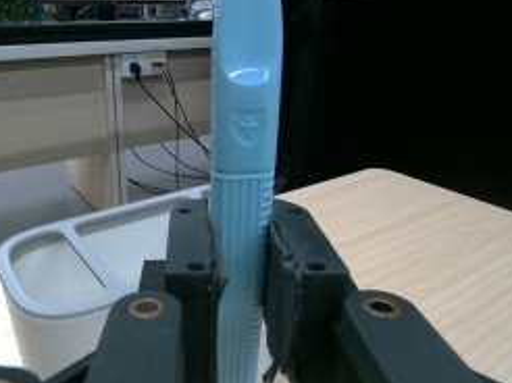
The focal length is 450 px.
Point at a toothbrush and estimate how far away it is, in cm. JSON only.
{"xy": [246, 32], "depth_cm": 6.8}
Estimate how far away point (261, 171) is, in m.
0.077
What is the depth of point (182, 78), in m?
1.744
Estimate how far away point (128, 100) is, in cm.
165.8
